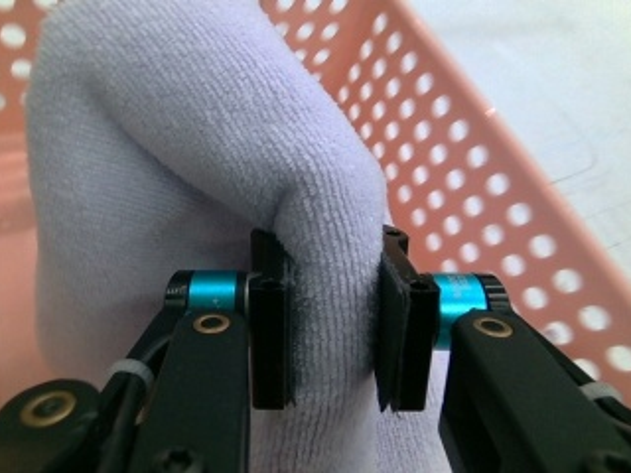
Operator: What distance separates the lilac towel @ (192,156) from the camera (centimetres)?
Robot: The depth is 8.3 centimetres.
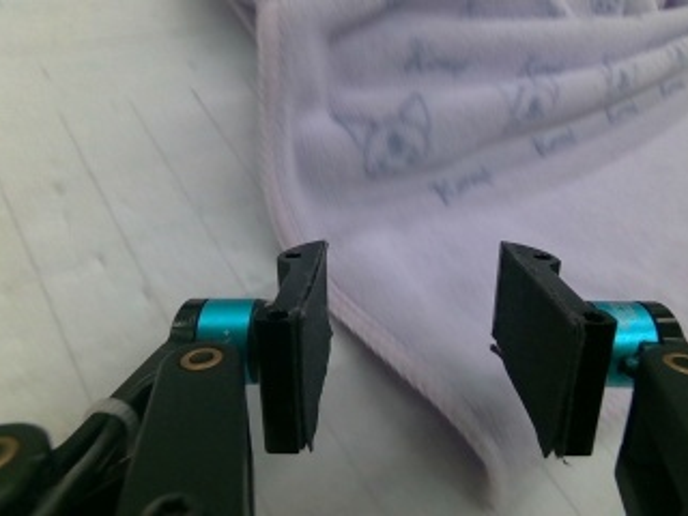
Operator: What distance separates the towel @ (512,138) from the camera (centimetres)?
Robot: The depth is 17.6 centimetres.
